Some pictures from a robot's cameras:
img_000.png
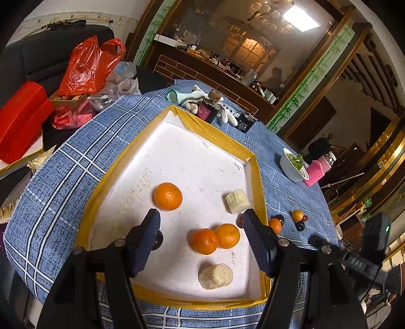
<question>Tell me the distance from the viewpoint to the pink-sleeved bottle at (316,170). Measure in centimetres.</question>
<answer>About 51.9 centimeters.</answer>
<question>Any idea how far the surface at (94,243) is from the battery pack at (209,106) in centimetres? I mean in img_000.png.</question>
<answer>Straight line: 38.5 centimeters.</answer>
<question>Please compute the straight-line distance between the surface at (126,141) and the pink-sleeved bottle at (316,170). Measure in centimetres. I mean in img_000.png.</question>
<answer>66.6 centimeters or so.</answer>
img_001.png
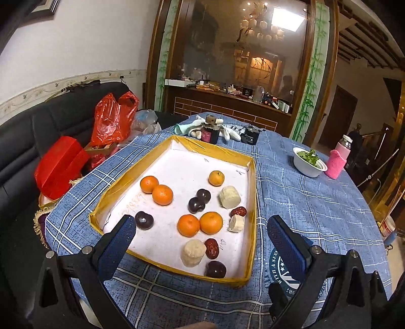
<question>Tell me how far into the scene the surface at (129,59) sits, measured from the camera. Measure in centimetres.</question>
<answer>I'd estimate 121.1 centimeters.</answer>
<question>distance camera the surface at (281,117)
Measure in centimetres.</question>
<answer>Maybe 112.8 centimeters.</answer>
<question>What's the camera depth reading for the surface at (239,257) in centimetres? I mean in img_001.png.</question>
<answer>It's about 19.7 centimeters away.</answer>
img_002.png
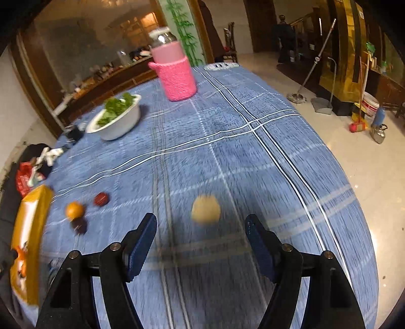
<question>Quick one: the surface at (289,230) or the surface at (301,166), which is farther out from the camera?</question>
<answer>The surface at (301,166), by depth.</answer>
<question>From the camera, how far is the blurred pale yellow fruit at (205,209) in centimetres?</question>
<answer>Looks like 14.2 centimeters.</answer>
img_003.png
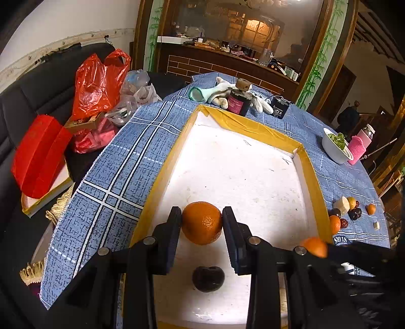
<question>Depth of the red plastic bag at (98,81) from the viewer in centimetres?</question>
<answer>That's 48.8 centimeters.</answer>
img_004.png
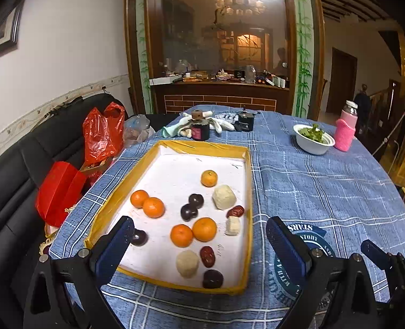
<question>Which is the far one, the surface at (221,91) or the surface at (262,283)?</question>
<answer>The farther one is the surface at (221,91).</answer>
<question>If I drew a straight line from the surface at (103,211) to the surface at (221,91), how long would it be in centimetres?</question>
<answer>About 120.5 centimeters, straight-line.</answer>
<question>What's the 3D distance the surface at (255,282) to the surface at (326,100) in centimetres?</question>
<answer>Straight line: 494.3 centimeters.</answer>
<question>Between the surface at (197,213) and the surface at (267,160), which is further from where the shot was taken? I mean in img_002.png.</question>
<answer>The surface at (267,160), I'd say.</answer>
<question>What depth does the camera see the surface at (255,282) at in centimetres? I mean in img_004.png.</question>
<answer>Maybe 15.4 centimeters.</answer>
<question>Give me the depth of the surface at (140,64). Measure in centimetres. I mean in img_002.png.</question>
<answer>82.6 centimeters.</answer>
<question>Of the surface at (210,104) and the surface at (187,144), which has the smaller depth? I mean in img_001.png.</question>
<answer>That's the surface at (187,144).</answer>
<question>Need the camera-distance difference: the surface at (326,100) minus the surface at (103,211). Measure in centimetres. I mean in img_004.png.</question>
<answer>The gap is 307.5 centimeters.</answer>
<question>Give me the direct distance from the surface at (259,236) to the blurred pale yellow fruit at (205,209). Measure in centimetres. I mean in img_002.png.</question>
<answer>About 6.9 centimeters.</answer>
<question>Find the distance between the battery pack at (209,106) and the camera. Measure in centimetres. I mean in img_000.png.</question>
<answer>The camera is 38.6 centimeters from the battery pack at (209,106).</answer>
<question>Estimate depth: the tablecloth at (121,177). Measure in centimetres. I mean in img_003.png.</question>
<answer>Depth: 16.4 centimeters.</answer>
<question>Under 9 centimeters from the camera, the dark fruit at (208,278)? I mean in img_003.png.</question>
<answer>No</answer>
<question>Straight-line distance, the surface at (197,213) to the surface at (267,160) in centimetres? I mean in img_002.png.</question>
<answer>~10.3 centimeters</answer>
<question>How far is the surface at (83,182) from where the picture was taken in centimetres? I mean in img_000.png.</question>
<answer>14.4 centimeters.</answer>
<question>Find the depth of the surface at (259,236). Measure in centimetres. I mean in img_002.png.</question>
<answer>About 8.0 centimeters from the camera.</answer>
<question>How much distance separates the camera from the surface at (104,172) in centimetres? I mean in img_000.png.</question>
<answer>Looks like 17.4 centimeters.</answer>
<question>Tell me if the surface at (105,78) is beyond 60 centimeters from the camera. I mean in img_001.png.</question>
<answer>Yes</answer>
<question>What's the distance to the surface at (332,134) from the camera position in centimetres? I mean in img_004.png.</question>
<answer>Somewhere near 52.9 centimeters.</answer>
